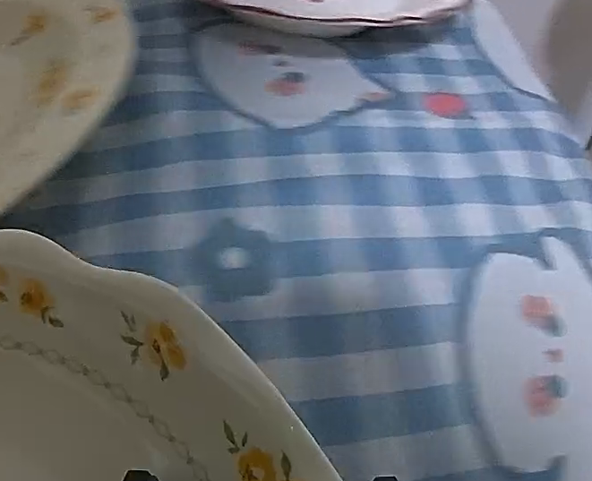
Input: From this vantage point, how far off is the spot at pixel (x=266, y=423)?
Output: The spot at pixel (x=266, y=423) sits about 10.2 cm away.
Input: Less than 50 cm from the camera: is that where the spot at pixel (x=76, y=244) is? (yes/no)
Output: Yes
Input: How far is the spot at pixel (x=201, y=361) from where the picture was taken?
Output: It's roughly 11.0 cm from the lens.
Input: Which is more close to camera, the spot at pixel (x=545, y=4) or the spot at pixel (x=311, y=394)?
Output: That's the spot at pixel (x=311, y=394).
Input: in the picture how much farther away the spot at pixel (x=408, y=2) is than the spot at pixel (x=258, y=145)
Output: My estimate is 6.6 cm.
Input: How far does the spot at pixel (x=311, y=394) sit from the spot at pixel (x=201, y=361)?
Output: My estimate is 6.3 cm.
Input: What's the length of the vector from the spot at pixel (x=408, y=2) to the spot at pixel (x=545, y=4)?
Output: Straight line: 45.7 cm.
